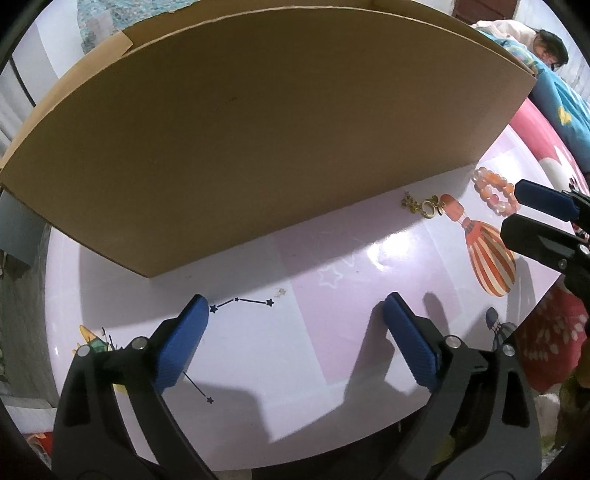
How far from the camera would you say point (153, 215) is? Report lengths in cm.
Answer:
roughly 7.3 centimeters
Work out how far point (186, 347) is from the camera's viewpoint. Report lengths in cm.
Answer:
roughly 7.9 centimeters
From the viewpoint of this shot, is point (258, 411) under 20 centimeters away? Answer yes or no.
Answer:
yes
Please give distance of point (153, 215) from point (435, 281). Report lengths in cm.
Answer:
roughly 15.0 centimeters
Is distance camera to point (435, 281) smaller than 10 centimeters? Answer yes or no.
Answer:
no
